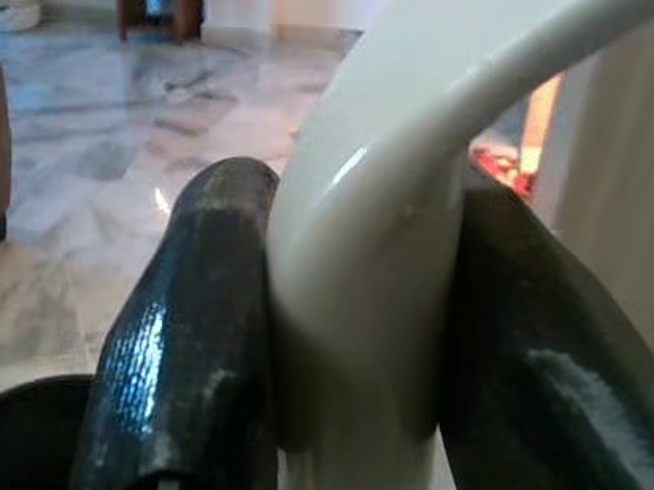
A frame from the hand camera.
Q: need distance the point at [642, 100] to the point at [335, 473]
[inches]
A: 37.1 inches
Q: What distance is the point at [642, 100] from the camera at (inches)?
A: 35.2 inches
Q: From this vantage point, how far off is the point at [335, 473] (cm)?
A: 7.9 centimetres
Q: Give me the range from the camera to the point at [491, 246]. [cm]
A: 6.9 centimetres
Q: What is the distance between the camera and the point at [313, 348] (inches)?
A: 2.6 inches
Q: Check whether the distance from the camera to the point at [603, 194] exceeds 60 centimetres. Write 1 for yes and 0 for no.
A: 1
